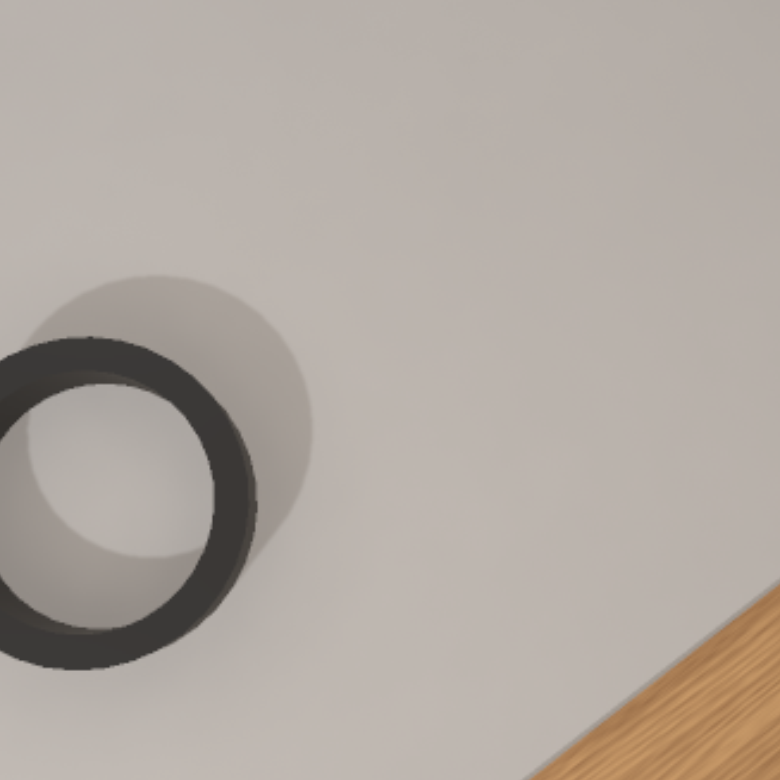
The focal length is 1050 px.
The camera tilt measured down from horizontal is 81°.
